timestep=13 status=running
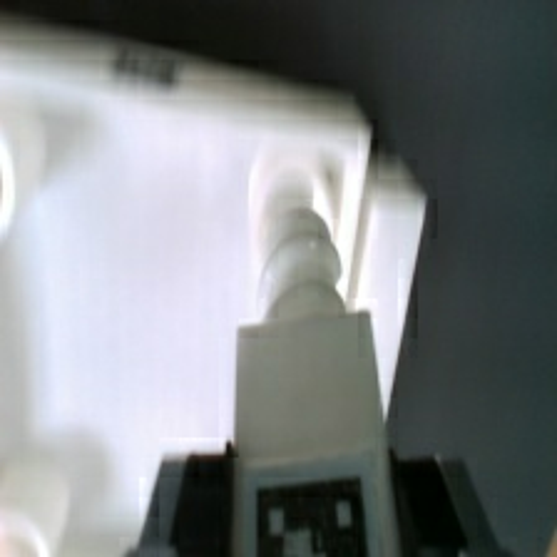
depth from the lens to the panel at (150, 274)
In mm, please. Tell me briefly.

I'd estimate 184 mm.

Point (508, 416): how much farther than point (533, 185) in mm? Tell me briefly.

Point (508, 416) is farther by 37 mm.

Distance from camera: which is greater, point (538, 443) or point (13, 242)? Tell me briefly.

It's point (538, 443).

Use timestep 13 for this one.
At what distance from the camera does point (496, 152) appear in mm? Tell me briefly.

Around 191 mm.

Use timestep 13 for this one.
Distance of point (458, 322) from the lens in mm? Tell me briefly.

Roughly 214 mm.

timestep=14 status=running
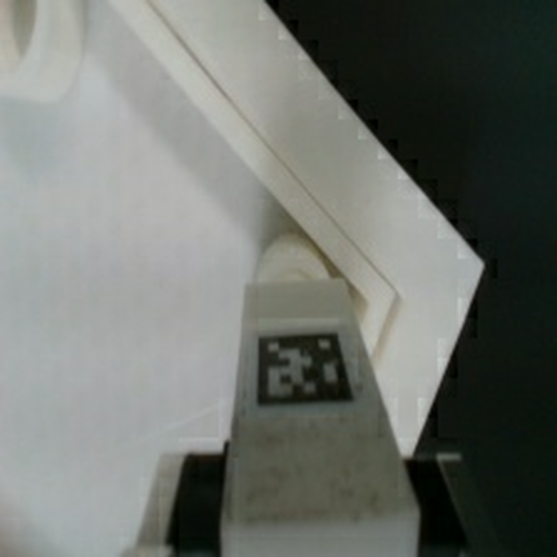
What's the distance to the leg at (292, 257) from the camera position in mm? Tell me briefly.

138 mm, roughly.

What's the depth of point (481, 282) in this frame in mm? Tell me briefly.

Point (481, 282) sits about 162 mm away.

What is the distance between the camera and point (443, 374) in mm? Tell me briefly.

Approximately 165 mm.

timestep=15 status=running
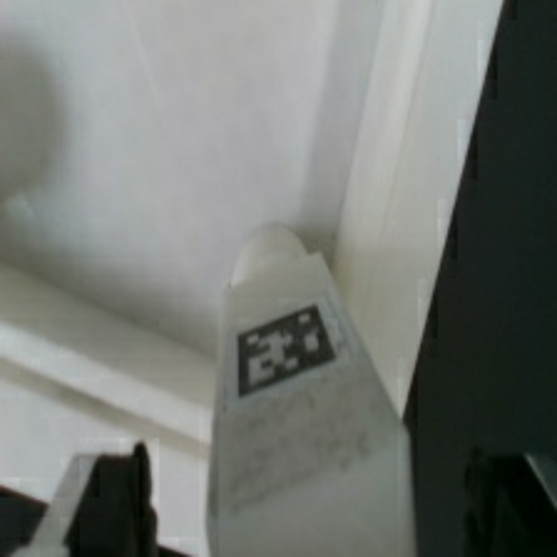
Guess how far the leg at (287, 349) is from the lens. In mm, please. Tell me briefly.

Approximately 86 mm.

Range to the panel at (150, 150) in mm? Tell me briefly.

The depth is 137 mm.

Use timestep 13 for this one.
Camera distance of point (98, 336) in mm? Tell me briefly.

About 191 mm from the camera.

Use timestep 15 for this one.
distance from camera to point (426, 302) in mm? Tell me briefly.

Its depth is about 128 mm.

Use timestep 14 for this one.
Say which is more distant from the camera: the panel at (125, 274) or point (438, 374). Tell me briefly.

Farther: the panel at (125, 274)

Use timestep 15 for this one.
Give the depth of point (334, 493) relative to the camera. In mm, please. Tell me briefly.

It's roughly 59 mm from the lens.

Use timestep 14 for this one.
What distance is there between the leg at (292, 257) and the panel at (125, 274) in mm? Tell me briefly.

72 mm

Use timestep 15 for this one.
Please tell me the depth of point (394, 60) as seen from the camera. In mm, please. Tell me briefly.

I'd estimate 120 mm.

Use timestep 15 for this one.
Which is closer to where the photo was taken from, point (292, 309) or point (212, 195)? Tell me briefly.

It looks like point (292, 309) is nearer.

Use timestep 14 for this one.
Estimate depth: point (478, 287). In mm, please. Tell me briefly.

I'd say 162 mm.

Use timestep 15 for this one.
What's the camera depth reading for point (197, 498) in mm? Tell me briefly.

Roughly 131 mm.

